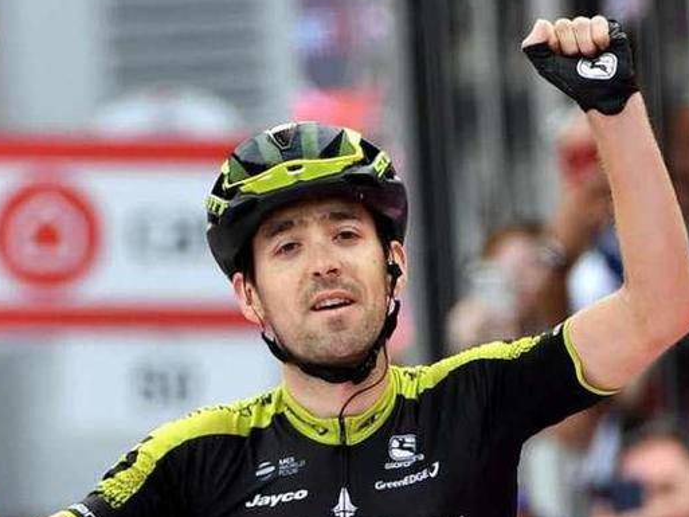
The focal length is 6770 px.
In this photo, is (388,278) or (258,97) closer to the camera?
(388,278)

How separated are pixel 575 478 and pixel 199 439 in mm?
11144

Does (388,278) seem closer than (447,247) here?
Yes

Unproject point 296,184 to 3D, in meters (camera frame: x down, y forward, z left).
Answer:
(-0.12, 10.63, 0.08)

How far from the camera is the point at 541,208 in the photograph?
24.7 m

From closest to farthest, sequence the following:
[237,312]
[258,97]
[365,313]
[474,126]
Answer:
[365,313] < [237,312] < [258,97] < [474,126]

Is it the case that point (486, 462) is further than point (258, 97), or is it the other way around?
point (258, 97)

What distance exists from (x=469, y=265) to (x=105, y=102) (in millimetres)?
2670

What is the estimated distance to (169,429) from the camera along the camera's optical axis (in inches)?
429

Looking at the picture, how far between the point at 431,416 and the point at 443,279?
17261 millimetres

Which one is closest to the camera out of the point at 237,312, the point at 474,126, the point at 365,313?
the point at 365,313

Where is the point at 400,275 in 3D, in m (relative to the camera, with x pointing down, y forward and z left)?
(0.03, 10.78, -0.09)

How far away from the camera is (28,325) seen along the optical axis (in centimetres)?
1812

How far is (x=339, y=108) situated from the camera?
24673 millimetres

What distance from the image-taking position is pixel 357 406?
35.5 ft

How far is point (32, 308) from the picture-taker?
59.3 feet

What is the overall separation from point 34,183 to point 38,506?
20.1 feet

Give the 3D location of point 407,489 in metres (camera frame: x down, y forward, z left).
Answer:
(0.36, 10.65, -0.10)

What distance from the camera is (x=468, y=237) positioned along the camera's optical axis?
27.4m

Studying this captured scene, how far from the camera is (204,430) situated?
35.6ft

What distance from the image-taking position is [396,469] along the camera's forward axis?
10687 millimetres

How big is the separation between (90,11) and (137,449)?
14.0 m

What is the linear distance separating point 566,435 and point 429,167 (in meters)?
6.75
